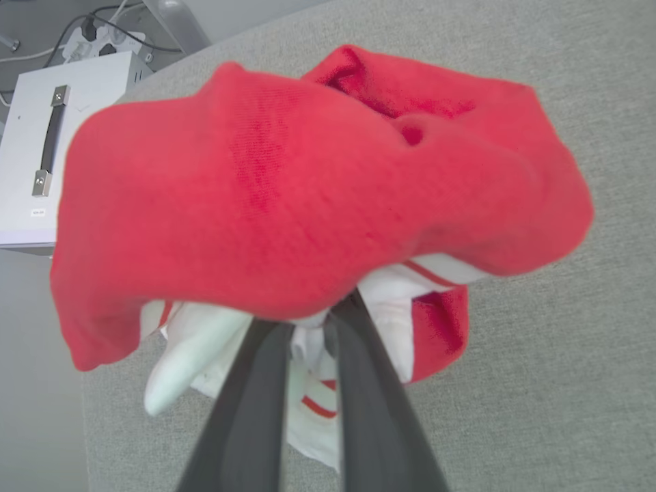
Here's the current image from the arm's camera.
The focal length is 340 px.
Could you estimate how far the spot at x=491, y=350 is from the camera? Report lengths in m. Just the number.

0.176

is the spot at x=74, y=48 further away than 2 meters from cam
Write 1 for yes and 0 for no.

0

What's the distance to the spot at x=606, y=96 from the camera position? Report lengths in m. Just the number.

0.190

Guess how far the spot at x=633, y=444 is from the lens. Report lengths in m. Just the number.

0.162

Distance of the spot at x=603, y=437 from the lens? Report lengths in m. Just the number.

0.164

